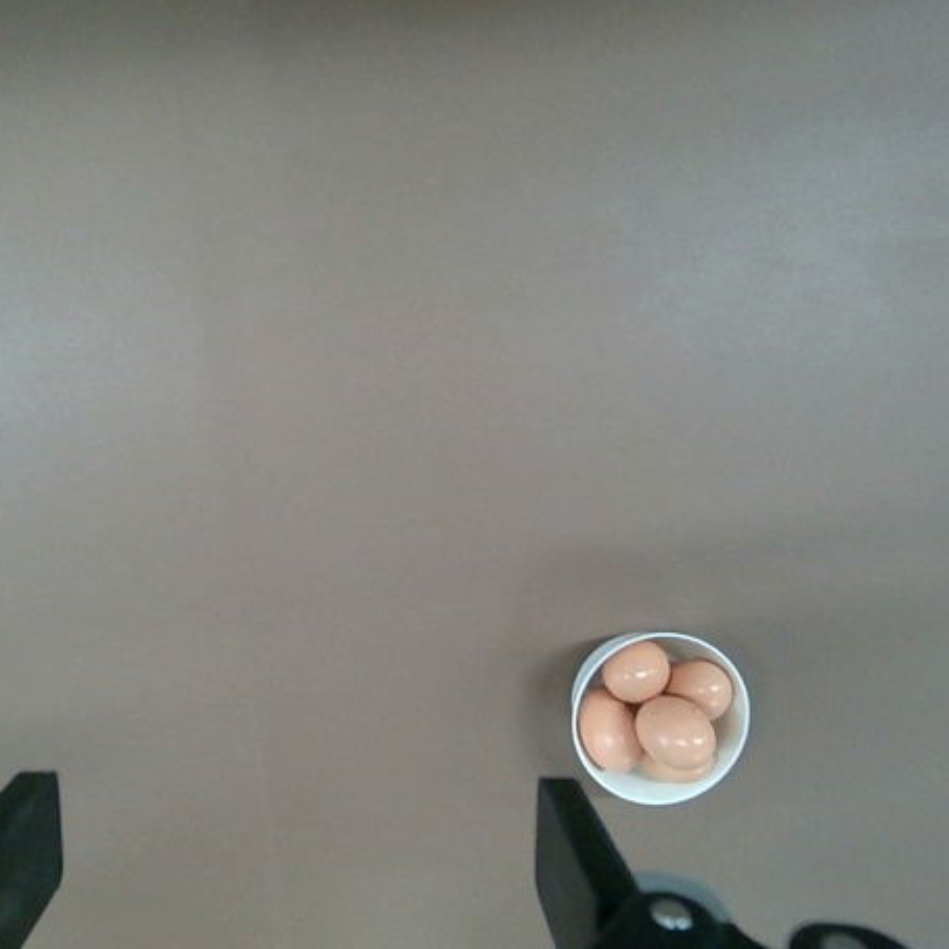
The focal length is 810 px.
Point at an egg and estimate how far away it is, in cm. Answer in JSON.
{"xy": [635, 673], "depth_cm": 53.2}
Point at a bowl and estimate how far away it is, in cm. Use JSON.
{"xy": [635, 788], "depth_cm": 53.9}
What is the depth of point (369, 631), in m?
0.573
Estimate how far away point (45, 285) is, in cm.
54.6
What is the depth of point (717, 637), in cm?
57.5
